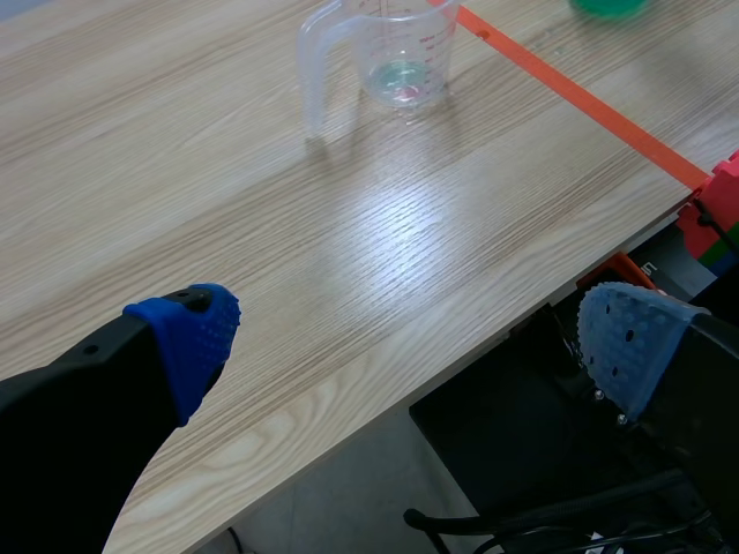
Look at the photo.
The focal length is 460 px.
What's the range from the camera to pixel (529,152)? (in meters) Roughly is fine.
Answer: 0.34 meters
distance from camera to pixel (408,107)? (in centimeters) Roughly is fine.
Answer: 38 centimeters
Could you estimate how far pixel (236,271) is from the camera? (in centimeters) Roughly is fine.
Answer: 32 centimeters
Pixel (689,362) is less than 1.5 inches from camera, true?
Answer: No
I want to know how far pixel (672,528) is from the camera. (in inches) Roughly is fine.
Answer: 15 inches
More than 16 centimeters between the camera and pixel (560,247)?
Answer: Yes
